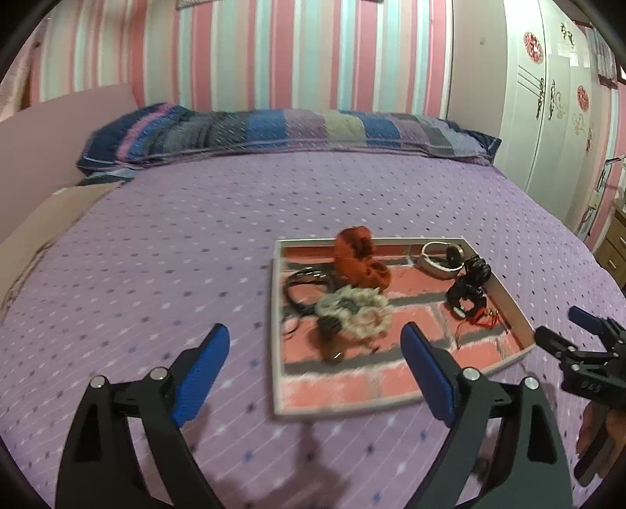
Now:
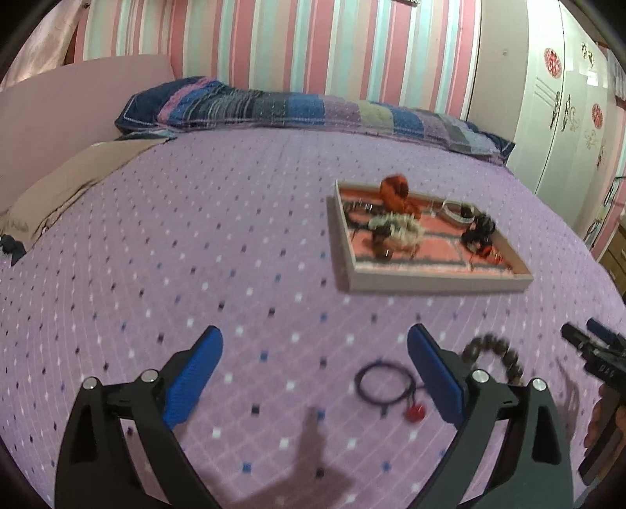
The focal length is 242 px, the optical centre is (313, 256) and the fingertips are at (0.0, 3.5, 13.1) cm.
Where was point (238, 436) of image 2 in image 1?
out of view
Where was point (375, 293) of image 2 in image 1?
[316, 418]
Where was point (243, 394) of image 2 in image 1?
out of view
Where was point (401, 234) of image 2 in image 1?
[356, 326]
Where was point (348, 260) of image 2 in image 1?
[274, 386]
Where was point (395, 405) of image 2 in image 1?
out of view
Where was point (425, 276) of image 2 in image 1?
[381, 404]
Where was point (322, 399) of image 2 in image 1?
out of view
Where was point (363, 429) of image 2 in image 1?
out of view
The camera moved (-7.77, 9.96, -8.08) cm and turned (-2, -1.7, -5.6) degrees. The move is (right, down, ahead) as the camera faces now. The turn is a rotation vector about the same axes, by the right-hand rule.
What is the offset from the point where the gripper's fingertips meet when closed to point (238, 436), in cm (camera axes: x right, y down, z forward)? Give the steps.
Match in image 1: out of view, so can't triangulate
Depth by eye ~ 13.9 cm
Right of the camera ~ -5.7 cm
Down from the camera ~ 13.6 cm
From the fingertips = (right, down, depth) - fingertips = (-5.7, 13.6, 13.9) - (0.0, 3.5, 13.1) = (-5.7, 10.1, 0.8) cm
Between the fingers? no
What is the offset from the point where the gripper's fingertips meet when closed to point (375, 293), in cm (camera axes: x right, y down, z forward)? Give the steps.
Match in image 1: (316, 418)
Lens distortion: too large to triangulate
Depth by eye ~ 27.0 cm
Right of the camera ~ 7.1 cm
Down from the camera ~ 4.2 cm
From the fingertips = (right, down, depth) - fingertips = (7.1, 4.2, 27.0) - (0.0, 3.5, 13.1) = (7.1, 0.7, 13.9) cm
Between the fingers? no
